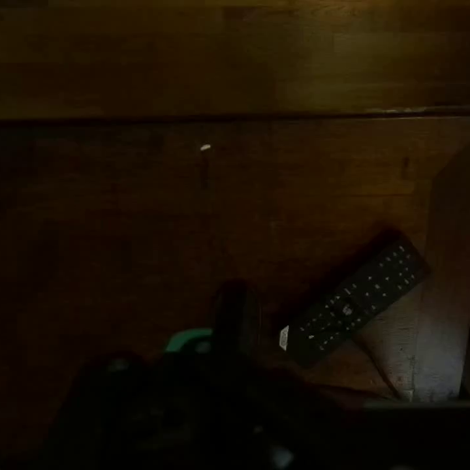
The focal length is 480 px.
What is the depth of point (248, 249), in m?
0.447
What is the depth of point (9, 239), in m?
0.415
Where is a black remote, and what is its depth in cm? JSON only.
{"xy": [391, 273], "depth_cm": 45.4}
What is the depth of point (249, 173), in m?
0.419
